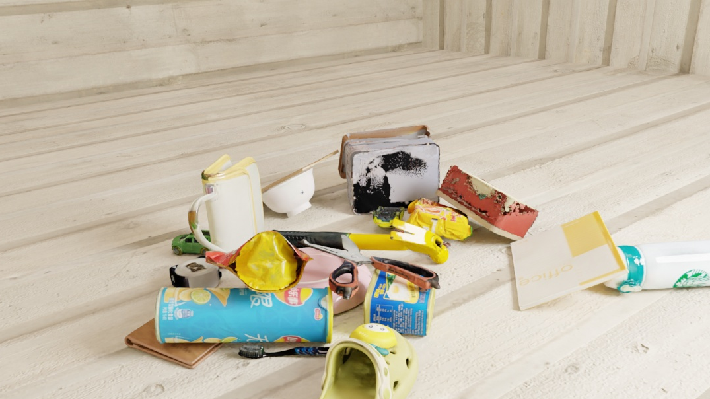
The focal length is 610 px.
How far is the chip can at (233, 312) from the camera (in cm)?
75.1
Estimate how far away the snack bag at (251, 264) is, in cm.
79.6
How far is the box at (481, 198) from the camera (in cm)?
103.6
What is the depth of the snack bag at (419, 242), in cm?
101.1
